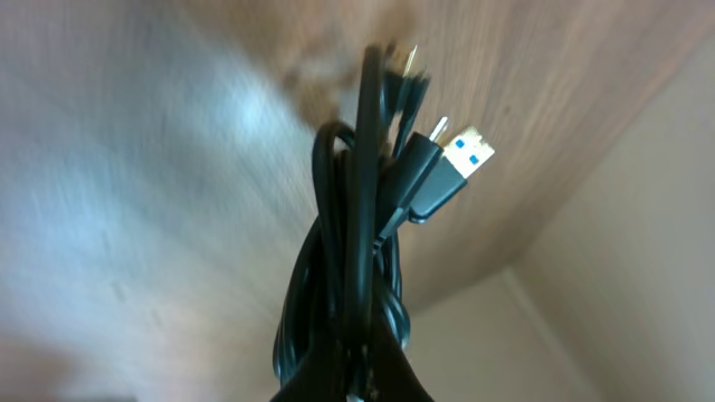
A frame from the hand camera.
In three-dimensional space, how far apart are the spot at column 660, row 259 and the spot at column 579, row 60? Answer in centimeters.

36.7 cm

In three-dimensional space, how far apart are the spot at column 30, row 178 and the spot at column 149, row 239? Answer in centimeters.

8.0 cm

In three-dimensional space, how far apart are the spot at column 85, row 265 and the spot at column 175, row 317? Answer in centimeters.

14.2 cm

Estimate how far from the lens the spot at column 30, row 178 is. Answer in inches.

6.2 in

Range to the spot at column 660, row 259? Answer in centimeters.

47.7 cm

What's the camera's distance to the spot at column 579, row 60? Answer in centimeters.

26.7 cm

